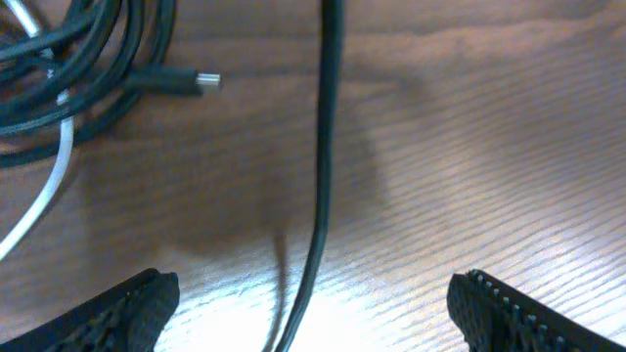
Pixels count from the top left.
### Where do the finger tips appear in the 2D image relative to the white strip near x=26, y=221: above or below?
Below

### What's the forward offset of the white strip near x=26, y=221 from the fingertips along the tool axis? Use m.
0.012 metres

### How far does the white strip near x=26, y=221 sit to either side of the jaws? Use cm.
Left: 9.1 centimetres

